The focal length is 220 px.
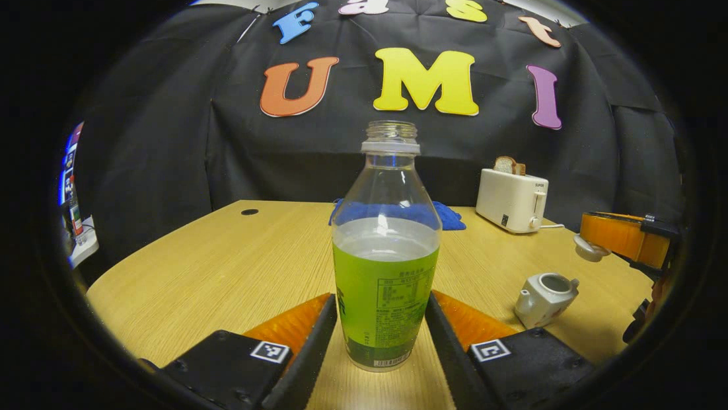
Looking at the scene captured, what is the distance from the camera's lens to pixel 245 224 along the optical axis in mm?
441

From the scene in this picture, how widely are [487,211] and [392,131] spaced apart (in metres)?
0.52

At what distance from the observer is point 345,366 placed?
0.12 metres

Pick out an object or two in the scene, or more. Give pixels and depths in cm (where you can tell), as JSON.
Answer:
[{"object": "lid", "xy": [589, 247]}, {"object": "water bottle", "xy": [386, 286]}, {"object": "open teapot", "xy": [545, 297], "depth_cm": 11.9}]

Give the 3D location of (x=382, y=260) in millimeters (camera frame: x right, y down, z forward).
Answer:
(8, 29, 91)

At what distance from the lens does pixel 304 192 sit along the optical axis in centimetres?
65.9

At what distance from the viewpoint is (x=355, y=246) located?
0.10m

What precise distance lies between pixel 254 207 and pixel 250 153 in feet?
0.74

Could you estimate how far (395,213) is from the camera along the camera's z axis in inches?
3.78

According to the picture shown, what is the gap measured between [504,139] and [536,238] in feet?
1.22

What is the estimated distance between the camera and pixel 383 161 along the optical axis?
0.330 ft

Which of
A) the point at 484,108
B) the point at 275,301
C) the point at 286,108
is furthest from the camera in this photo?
the point at 286,108

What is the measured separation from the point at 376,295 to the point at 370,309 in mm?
13

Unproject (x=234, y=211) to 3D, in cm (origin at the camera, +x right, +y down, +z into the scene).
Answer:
(-38.1, 2.1, 53.1)

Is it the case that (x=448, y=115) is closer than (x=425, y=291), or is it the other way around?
(x=425, y=291)

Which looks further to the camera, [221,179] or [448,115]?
[221,179]

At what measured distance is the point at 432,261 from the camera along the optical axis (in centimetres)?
10.0

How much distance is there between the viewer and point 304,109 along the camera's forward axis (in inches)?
23.10
